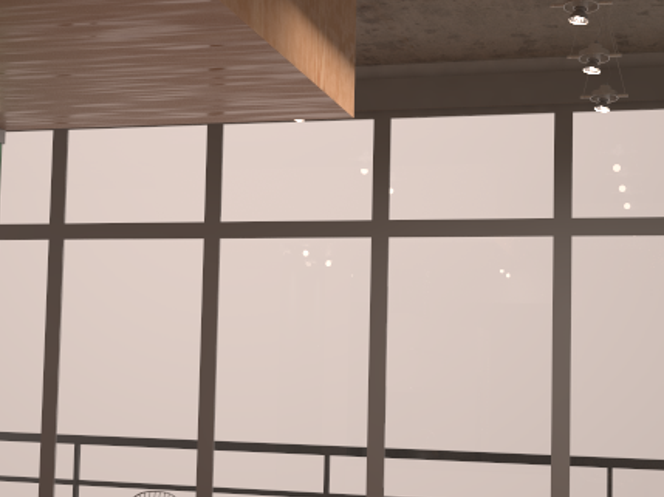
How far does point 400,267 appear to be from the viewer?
783cm

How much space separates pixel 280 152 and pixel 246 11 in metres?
3.85

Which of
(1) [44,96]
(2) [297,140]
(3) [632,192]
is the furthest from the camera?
(2) [297,140]

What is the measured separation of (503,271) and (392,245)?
2.13 ft

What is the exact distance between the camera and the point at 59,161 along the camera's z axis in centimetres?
842

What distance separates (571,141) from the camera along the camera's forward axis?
767cm

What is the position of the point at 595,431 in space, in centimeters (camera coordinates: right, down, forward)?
(141, 99, 748)

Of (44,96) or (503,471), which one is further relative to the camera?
(503,471)

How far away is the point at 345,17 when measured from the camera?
5505 mm

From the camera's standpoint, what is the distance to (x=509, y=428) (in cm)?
759

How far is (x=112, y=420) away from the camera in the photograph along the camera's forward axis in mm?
8156

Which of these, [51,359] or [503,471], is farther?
[51,359]

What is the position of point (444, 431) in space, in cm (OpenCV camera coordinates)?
(63, 102, 767)

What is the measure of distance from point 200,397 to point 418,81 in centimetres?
223

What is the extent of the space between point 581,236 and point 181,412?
2.52 metres

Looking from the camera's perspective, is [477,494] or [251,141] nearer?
[477,494]

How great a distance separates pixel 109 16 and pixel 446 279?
12.9 feet

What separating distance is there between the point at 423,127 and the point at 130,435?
2.51m

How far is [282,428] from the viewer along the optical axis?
25.9ft

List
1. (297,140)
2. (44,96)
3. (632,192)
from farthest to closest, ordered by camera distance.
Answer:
(297,140)
(632,192)
(44,96)

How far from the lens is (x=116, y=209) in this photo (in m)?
8.30

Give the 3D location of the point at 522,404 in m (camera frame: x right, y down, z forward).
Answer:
(1.04, 0.86, 7.58)

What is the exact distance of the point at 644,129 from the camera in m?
7.59
